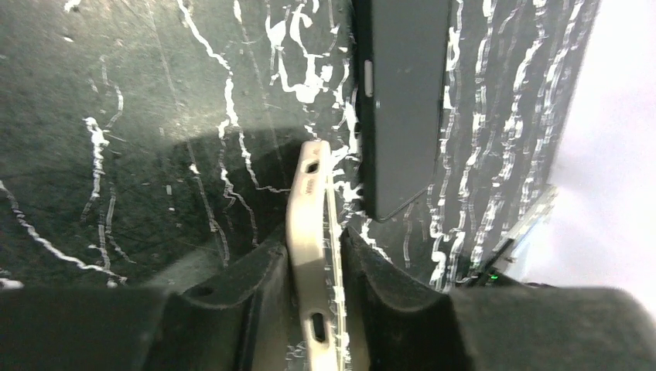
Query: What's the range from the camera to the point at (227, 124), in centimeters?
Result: 13.8 cm
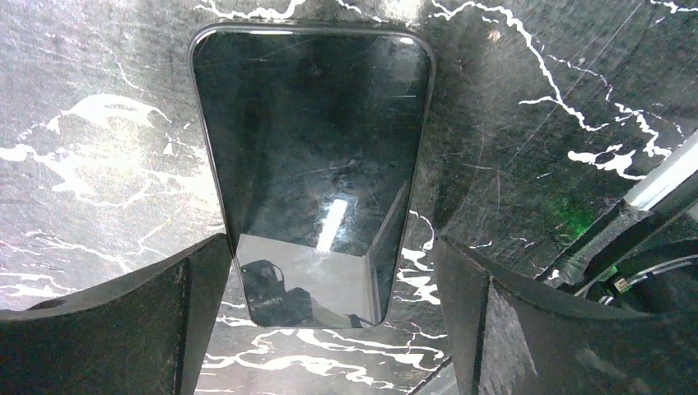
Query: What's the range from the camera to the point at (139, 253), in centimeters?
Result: 16.2 cm
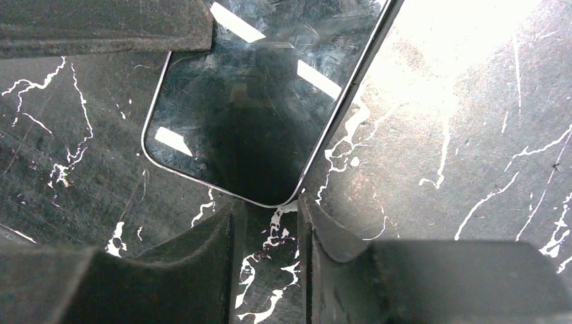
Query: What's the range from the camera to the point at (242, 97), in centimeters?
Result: 11.6 cm
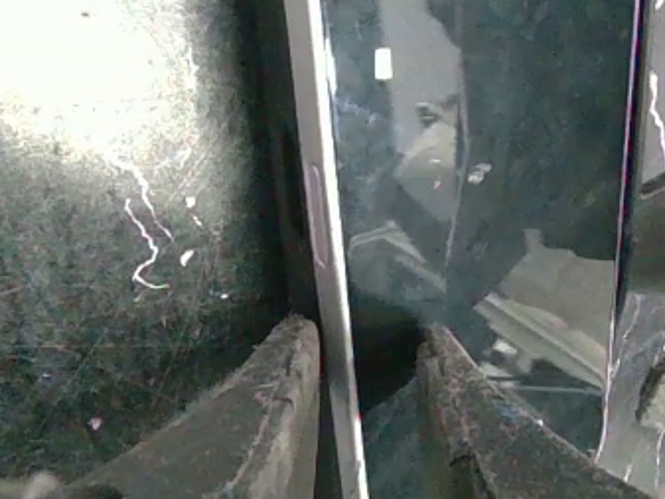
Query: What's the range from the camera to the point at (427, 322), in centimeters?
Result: 15.1 cm
